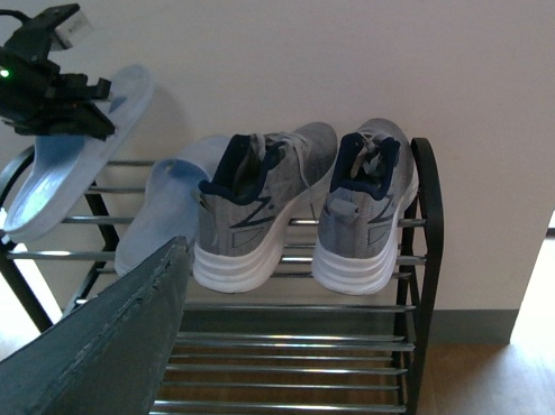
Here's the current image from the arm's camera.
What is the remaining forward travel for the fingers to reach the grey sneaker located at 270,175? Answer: The grey sneaker located at 270,175 is 0.30 m ahead.
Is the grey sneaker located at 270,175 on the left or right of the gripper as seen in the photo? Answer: It's left for the grey sneaker located at 270,175.
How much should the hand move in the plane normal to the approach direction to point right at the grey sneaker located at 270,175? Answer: The gripper should go 0.08 m left and 0.17 m down.
